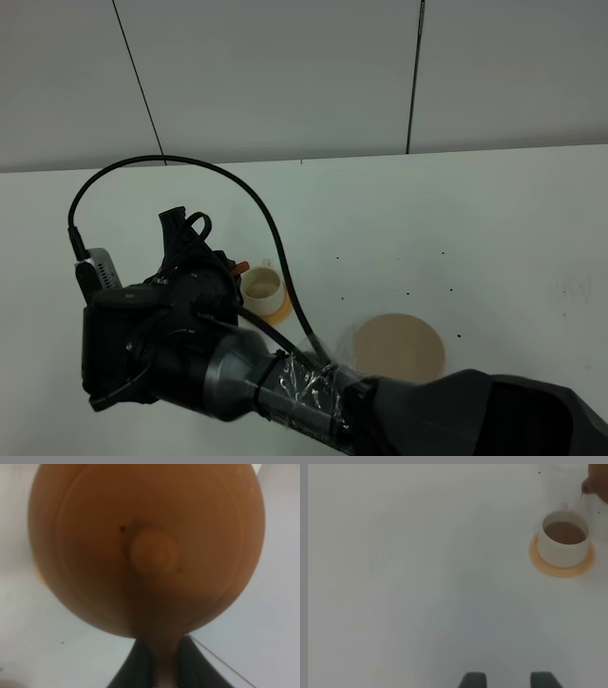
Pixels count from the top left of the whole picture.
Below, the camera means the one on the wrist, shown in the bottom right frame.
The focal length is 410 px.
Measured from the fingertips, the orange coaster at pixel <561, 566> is 27.6 cm away.
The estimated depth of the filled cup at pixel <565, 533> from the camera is 39.2 cm.
